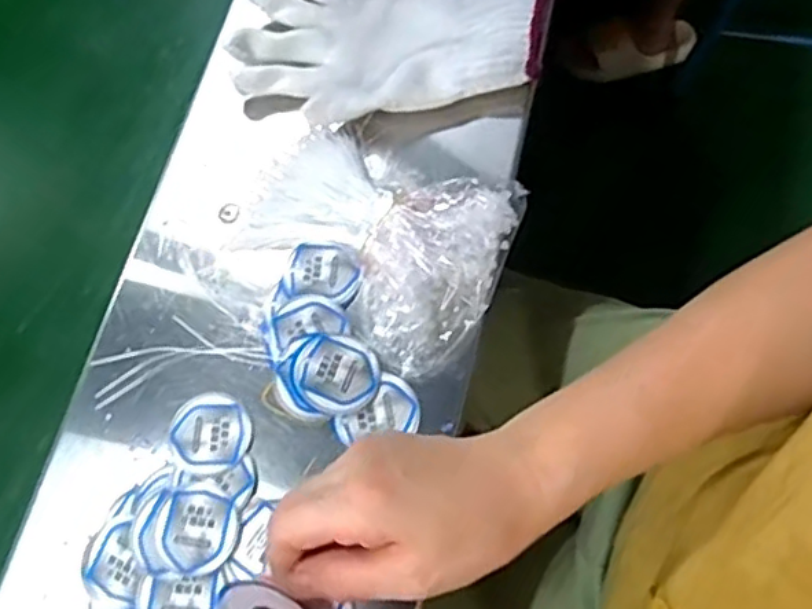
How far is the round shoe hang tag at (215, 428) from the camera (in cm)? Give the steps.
Edge pixels: (168, 433), (252, 433)
True size ≈ 5.1 cm
Size in pixels = 252 - 168 = 84 px
Focal length ≈ 770 px
Depth = focal length * true size / size in pixels = 770 * 5.1 / 84 = 46.7 cm
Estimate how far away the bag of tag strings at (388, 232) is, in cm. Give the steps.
Edge pixels: (248, 203), (493, 291)
True size ≈ 16.4 cm
Size in pixels = sqrt((493 - 248)^2 + (291 - 203)^2) = 260 px
Depth = focal length * true size / size in pixels = 770 * 16.4 / 260 = 48.6 cm
